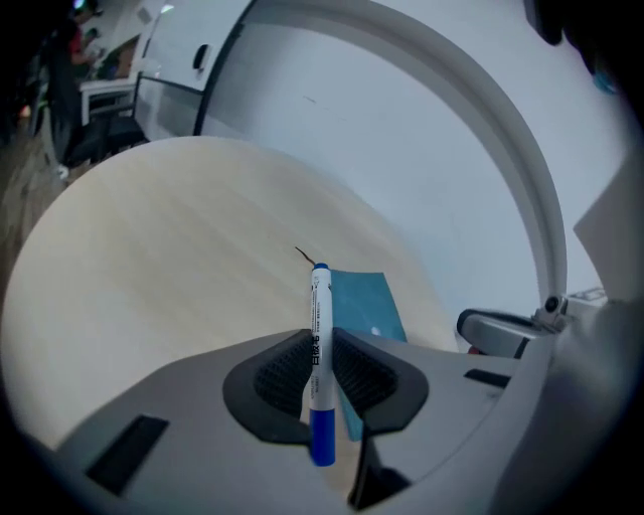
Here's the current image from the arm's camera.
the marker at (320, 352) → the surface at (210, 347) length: 9cm
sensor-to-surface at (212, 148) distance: 29cm
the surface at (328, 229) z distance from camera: 33cm
